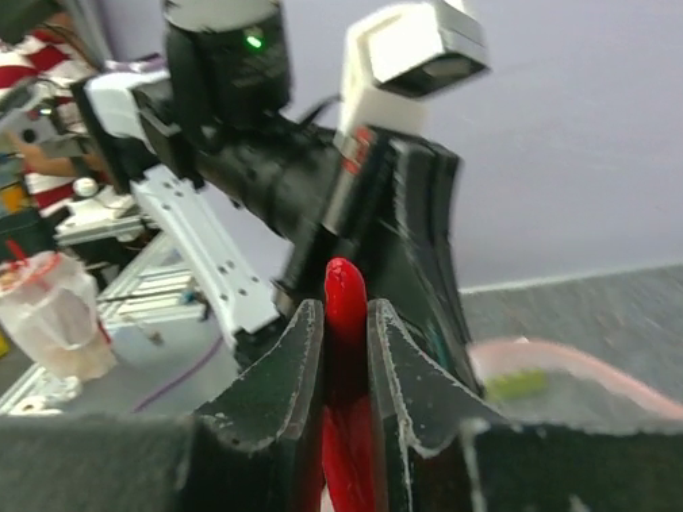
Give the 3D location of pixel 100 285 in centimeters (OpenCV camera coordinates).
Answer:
(-58.7, 7.2, 144.1)

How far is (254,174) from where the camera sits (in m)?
0.306

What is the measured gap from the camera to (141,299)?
105.0 cm

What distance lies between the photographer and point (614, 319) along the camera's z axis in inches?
25.04

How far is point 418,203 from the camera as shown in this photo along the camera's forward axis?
10.36 inches

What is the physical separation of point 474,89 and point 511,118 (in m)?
0.059

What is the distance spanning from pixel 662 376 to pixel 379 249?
1.366ft

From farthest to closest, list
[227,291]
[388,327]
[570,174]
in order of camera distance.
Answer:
[570,174]
[227,291]
[388,327]

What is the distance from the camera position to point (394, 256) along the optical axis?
0.269 meters

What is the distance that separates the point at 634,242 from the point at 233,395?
0.790 m

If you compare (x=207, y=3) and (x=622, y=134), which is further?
(x=622, y=134)

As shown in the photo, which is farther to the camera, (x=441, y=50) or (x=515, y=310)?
(x=515, y=310)

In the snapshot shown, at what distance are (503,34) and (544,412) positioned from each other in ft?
1.369

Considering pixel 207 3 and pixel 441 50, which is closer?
pixel 441 50

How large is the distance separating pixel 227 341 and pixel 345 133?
0.348m

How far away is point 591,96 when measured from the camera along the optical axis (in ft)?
2.216

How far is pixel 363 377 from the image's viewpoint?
129mm

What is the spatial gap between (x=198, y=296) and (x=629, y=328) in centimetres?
66.2

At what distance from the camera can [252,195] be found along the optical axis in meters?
0.311

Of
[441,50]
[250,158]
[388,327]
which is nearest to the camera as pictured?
[388,327]

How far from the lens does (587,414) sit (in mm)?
540

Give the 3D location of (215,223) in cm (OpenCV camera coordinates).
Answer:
(-12.4, -3.3, 58.4)

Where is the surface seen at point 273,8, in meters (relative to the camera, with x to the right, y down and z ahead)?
(-0.032, -0.117, 0.274)
